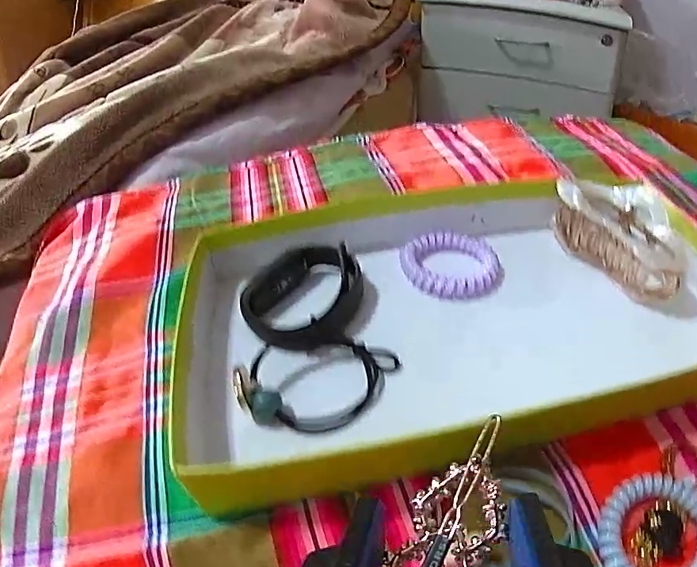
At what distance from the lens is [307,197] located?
0.33 meters

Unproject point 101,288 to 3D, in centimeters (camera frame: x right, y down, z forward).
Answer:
(-15.6, -0.4, 28.0)

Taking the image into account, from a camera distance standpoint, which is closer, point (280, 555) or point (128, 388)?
point (280, 555)

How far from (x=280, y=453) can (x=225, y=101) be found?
50.0 cm

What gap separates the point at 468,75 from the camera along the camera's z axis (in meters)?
0.88

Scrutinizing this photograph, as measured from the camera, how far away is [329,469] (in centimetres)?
15.4

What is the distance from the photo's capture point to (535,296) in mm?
237

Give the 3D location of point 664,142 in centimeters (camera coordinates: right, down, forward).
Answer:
(30.4, -15.9, 40.3)

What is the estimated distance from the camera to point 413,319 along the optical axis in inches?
9.12

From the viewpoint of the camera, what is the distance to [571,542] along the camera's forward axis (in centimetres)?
13.9

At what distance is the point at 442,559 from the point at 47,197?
510 mm

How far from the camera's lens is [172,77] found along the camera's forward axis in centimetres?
57.9

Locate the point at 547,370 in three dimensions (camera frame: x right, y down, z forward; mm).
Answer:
(87, 37, 199)

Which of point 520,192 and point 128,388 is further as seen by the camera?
point 520,192

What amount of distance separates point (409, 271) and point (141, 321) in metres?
0.15

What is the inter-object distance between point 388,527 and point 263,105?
1.847 ft

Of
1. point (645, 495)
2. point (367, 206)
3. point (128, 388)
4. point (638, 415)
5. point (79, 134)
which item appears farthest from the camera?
point (79, 134)

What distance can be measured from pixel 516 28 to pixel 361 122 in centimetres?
33.8

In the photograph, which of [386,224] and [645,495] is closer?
[645,495]

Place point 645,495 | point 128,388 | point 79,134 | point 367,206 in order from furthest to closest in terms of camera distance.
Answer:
point 79,134
point 367,206
point 128,388
point 645,495

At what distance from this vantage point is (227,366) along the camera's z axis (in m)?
0.22

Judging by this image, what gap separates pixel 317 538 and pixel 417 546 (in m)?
0.06

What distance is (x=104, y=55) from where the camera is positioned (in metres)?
1.04
